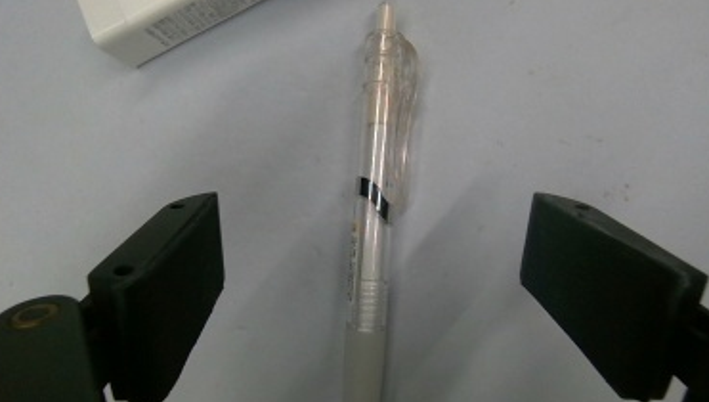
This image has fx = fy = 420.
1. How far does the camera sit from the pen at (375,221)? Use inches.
Somewhere near 5.0 inches.
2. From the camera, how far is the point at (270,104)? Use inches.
The depth is 5.3 inches.
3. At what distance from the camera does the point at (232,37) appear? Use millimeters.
138 millimeters or so.
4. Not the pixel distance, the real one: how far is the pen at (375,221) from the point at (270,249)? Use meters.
Around 0.035 meters, point to point.
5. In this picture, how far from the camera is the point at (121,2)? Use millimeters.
Close to 119 millimeters.
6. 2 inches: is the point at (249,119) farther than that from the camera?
Yes.
